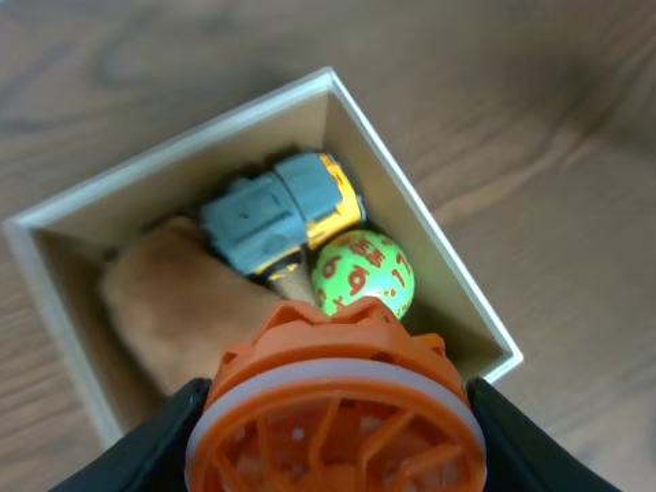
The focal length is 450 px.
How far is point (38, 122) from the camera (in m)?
0.339
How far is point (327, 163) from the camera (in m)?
0.286
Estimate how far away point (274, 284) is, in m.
0.275
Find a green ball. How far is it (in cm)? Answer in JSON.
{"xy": [361, 267], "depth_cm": 25.6}
